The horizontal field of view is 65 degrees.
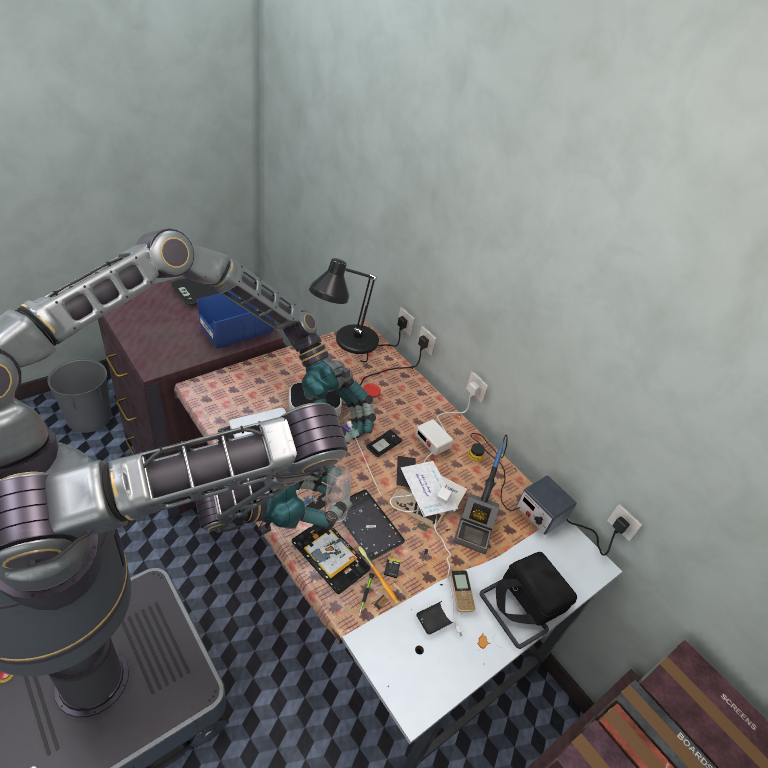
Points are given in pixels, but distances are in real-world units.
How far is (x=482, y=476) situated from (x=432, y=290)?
2.194 ft

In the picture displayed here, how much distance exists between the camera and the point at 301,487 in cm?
163.8

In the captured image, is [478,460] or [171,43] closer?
[478,460]

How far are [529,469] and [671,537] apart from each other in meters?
0.50

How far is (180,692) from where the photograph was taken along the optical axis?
1.80 m

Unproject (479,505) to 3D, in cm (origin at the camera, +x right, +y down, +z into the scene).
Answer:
(28.6, 36.4, 179.2)

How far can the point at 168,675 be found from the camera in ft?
5.99

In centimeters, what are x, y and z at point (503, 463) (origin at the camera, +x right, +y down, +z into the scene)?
(39.9, 26.5, 199.6)

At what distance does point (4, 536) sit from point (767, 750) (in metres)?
1.74

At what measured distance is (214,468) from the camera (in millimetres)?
1011

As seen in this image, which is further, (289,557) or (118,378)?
(118,378)

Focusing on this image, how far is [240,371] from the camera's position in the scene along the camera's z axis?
2.14 m

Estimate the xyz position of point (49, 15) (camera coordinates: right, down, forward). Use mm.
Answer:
(-1140, -1256, 2037)

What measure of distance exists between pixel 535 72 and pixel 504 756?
6.974 ft

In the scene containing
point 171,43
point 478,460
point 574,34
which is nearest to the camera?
point 574,34

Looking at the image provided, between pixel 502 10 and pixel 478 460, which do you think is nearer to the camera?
pixel 502 10

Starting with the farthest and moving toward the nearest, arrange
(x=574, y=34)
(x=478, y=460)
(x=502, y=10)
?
(x=478, y=460), (x=502, y=10), (x=574, y=34)

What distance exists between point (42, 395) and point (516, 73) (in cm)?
258.2

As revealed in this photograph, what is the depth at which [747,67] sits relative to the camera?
112.8 cm

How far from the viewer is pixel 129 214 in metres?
2.64

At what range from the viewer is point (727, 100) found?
3.847 feet

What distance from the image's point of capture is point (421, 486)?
1853mm

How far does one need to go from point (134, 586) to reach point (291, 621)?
1.968 feet
